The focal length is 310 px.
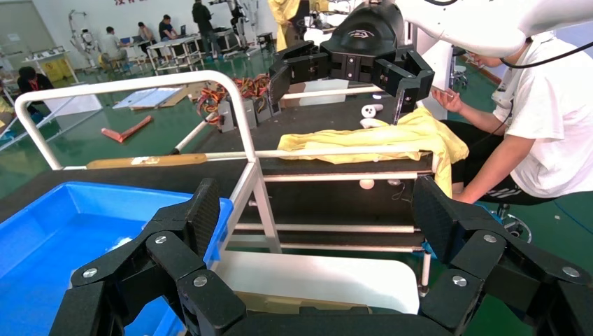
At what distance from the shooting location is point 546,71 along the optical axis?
3.288 ft

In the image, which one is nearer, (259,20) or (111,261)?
(111,261)

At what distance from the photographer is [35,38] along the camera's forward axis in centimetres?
544.5

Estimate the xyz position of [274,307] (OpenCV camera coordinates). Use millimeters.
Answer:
(-48, 286, 637)

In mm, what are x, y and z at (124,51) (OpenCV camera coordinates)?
(-3460, -2415, 6058)

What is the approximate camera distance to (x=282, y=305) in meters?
0.631

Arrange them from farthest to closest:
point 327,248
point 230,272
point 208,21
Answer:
1. point 208,21
2. point 327,248
3. point 230,272

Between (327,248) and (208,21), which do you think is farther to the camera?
(208,21)

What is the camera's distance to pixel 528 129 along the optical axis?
1.041 meters

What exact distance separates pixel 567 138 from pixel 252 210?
117.7 cm

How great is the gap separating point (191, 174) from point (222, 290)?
735 mm

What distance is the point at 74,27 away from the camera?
5.751 meters

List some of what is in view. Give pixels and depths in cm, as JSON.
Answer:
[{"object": "person", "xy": [538, 141], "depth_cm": 108.0}]

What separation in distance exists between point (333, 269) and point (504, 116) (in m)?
1.058

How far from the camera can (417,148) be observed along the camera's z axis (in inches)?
41.88

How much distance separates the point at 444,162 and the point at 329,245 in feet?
2.052

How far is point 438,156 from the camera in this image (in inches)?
40.58

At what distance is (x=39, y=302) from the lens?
1.451 feet
